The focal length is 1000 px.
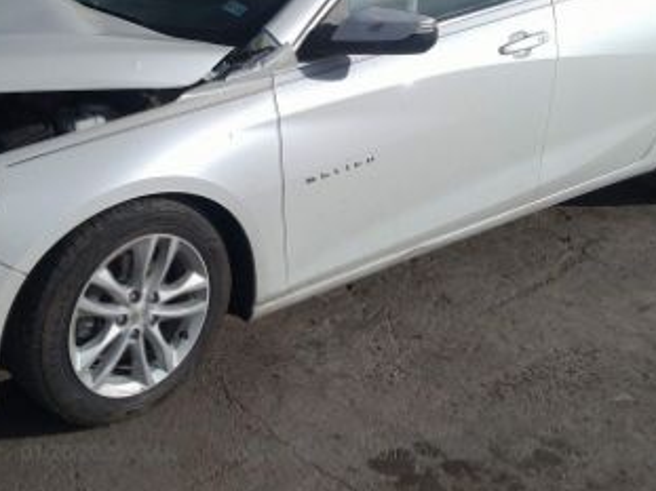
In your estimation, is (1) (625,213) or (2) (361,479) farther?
(1) (625,213)

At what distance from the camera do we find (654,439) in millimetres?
3162

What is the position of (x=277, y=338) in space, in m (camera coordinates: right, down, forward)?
(-0.18, 0.33, 3.55)

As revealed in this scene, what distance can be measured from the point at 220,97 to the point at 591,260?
2.01m

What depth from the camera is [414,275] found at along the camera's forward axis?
4041mm

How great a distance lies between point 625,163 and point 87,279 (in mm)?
2523

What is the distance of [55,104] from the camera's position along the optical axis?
286cm

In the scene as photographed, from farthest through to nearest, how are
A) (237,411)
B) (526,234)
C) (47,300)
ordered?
(526,234) > (237,411) > (47,300)

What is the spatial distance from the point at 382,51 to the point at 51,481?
1.57m

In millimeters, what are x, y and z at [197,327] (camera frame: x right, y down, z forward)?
(-403, 253, 3058)

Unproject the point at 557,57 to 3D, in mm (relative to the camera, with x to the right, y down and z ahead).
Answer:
(830, -687, 3731)

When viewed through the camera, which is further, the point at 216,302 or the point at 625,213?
the point at 625,213

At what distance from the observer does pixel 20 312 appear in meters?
2.63

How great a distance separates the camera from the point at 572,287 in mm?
4034

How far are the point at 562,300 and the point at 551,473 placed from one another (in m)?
1.09

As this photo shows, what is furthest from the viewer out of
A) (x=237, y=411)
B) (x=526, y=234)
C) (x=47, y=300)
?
(x=526, y=234)

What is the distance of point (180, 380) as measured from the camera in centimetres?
311

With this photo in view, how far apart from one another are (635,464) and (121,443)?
4.91 ft

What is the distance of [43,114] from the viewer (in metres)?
2.83

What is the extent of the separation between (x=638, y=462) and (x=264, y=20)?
1718 millimetres

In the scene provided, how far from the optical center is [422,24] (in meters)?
2.98

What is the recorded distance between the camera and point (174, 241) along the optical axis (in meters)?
2.86

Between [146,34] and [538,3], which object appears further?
[538,3]
